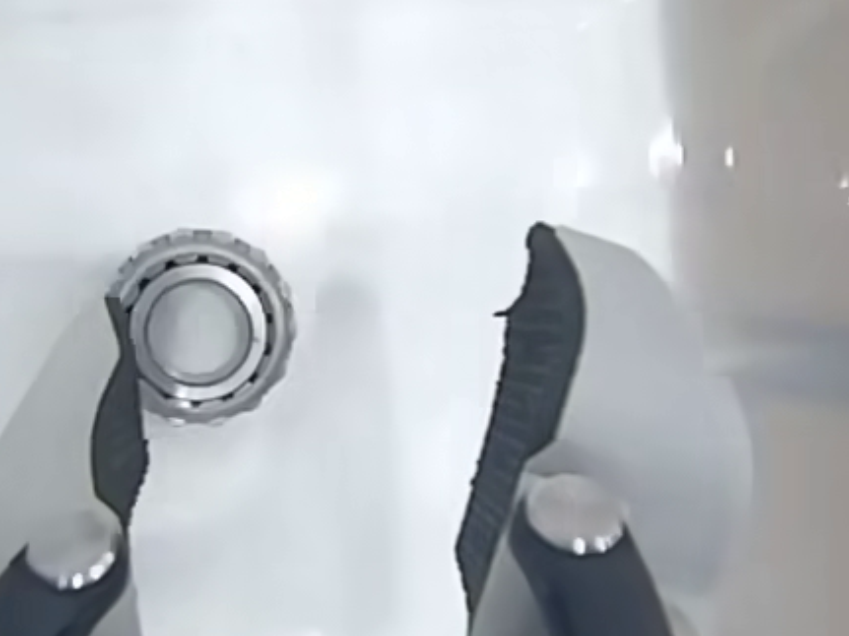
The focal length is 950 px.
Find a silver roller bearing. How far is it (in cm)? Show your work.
Pixel: (207, 304)
Opposite edges: (180, 231), (237, 411)
Span in the image = √((237 − 180)² + (411 − 231)²) = 189 px
Real span ≈ 3.7 cm
Distance = focal length × real span / span in the image = 950 × 3.7 / 189 = 18.6 cm
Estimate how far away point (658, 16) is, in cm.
19.2
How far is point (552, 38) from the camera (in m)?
0.19
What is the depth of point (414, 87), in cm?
19.0
